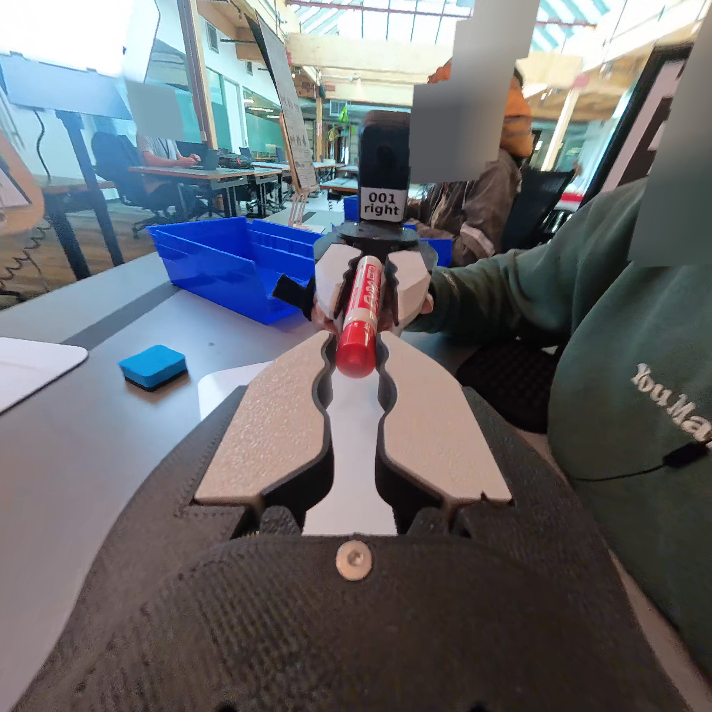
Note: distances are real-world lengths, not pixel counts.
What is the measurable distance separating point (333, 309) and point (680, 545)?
253 mm

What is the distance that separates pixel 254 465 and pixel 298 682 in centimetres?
3.9

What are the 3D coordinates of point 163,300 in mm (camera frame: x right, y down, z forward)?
(-333, -95, 516)

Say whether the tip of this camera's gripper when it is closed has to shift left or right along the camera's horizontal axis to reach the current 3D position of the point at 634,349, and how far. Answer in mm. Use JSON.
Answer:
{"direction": "right", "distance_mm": 230}

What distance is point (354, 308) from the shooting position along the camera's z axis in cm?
15.4

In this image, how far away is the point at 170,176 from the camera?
2.999 metres

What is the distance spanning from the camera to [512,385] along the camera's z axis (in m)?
0.352

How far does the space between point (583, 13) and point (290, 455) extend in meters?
7.166

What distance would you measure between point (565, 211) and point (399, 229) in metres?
2.949

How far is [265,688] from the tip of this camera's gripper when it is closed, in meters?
0.119

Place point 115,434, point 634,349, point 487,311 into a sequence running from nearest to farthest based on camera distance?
point 634,349 → point 115,434 → point 487,311

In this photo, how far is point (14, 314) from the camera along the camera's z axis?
43.8 cm

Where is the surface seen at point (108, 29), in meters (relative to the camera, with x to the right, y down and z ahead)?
(-0.418, -0.551, 0.504)

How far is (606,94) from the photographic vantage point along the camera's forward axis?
4.574m

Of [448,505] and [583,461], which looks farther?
[583,461]

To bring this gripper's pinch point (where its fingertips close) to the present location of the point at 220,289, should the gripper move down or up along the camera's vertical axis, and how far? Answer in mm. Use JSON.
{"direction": "up", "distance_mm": 99}

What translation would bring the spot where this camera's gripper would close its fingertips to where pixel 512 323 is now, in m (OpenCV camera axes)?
(0.225, -0.038, 0.284)

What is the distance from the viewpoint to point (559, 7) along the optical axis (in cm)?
426.5

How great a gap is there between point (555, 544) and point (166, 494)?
0.257 feet

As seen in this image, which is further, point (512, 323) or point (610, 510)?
point (512, 323)

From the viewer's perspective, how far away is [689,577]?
0.174 meters

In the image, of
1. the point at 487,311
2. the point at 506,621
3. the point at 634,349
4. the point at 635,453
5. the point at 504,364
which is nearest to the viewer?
the point at 506,621

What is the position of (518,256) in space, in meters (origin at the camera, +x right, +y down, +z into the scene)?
(0.235, -0.144, 0.432)

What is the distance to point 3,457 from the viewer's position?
0.246 meters

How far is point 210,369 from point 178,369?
0.108 ft

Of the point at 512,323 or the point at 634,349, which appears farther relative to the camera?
the point at 512,323

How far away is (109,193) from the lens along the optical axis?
4656mm
